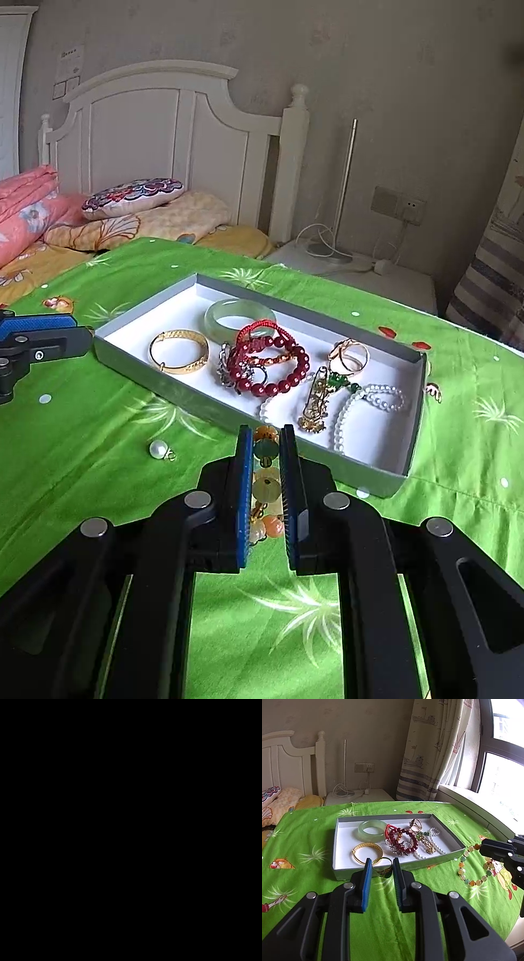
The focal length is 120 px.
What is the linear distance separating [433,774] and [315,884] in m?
0.75

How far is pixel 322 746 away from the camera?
26.98 inches

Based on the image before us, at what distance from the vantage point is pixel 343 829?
12.07 inches

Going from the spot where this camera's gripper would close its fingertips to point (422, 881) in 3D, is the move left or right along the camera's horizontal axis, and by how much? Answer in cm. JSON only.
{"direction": "right", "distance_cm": 6.8}

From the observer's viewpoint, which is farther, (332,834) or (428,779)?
(428,779)

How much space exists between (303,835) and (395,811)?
11.89 inches

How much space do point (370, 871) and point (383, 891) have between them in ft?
0.35

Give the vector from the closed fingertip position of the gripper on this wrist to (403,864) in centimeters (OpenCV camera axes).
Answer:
(3.0, 2.3, 7.7)

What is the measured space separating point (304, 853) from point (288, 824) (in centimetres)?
16.7

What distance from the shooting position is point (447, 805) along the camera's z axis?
1.911 feet

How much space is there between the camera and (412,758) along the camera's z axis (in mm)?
776

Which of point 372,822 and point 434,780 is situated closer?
point 372,822

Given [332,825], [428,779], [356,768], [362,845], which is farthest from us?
[356,768]

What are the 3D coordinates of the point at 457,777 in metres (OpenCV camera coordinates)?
(0.468, -0.376, 0.756)

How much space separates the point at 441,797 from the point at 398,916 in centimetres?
71.5

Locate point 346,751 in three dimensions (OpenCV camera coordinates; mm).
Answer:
(-368, -654, 825)

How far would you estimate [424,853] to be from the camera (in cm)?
27.3

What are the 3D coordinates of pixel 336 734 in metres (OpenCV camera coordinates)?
(-0.433, -0.774, 0.704)

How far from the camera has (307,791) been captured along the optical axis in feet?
2.77

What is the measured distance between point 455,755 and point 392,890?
772 mm

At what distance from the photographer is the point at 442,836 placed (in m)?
0.34

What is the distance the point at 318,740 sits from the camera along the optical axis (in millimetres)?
640

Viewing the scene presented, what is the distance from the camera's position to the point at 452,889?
0.20 meters

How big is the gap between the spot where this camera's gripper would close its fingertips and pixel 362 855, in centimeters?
12.4

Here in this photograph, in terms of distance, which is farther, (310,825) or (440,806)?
(440,806)

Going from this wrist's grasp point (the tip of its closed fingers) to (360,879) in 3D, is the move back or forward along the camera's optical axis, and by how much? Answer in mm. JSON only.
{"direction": "back", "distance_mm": 43}

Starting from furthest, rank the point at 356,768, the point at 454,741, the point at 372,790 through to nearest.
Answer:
the point at 372,790
the point at 356,768
the point at 454,741
